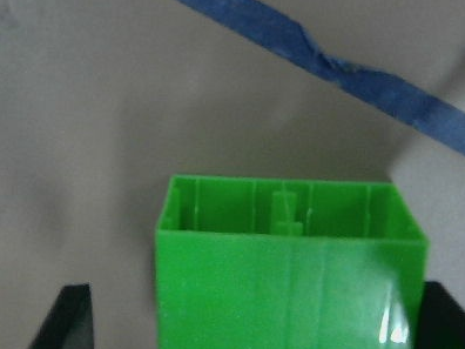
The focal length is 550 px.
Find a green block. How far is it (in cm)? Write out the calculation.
Location: (295, 276)
Endpoints: (156, 279), (423, 279)
Span in pixels = 423 - 156 = 267 px
Physical span: about 6.2 cm
Depth = focal length * physical span / span in pixels = 550 * 6.2 / 267 = 12.8 cm
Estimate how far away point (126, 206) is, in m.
0.16
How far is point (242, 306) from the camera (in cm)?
12.9
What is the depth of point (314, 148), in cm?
15.2
